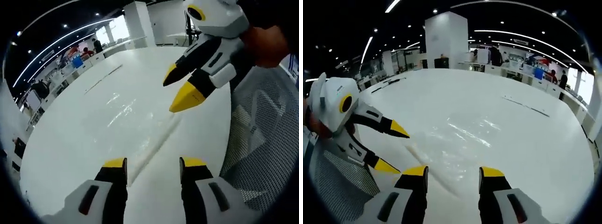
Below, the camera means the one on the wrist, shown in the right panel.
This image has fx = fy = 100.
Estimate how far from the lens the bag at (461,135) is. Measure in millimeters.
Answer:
259 millimetres
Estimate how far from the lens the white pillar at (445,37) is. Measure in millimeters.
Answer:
1835 millimetres
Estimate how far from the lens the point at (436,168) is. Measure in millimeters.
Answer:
184 millimetres
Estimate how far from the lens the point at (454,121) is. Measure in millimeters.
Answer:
310 millimetres
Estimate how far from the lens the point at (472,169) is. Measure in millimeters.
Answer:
179 millimetres
